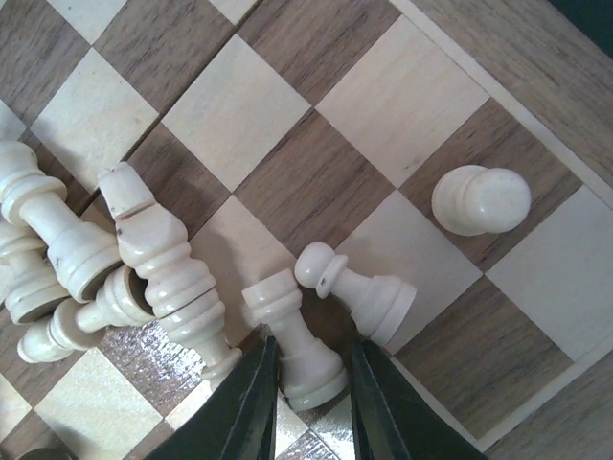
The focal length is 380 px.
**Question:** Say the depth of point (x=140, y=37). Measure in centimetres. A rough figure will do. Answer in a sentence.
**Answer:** Seen from the camera, point (x=140, y=37) lies at a depth of 10 cm.

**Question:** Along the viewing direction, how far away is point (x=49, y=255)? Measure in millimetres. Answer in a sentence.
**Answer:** Along the camera's viewing axis, point (x=49, y=255) is 92 mm out.

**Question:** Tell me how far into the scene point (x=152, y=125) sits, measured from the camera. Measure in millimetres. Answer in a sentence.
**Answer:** The camera is separated from point (x=152, y=125) by 101 mm.

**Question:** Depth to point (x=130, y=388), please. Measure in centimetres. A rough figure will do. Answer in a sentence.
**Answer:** The depth of point (x=130, y=388) is 11 cm.

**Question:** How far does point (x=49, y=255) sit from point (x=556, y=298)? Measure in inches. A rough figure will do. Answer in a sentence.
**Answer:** The distance separating point (x=556, y=298) and point (x=49, y=255) is roughly 5 in.

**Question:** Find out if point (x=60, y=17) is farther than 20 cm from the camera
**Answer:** No.

